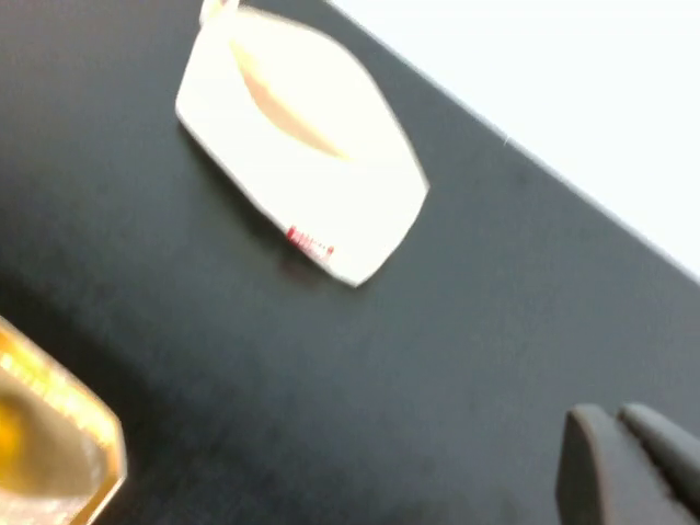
* **front-most of the surface at (684, 147), the surface at (423, 461):** surface at (423, 461)
* **the surface at (477, 360) distance from lens (metres):** 0.492
* **the surface at (396, 257) distance from viewpoint (metres):** 0.513
* **sensor-to-surface at (267, 422) distance (metres):** 0.436
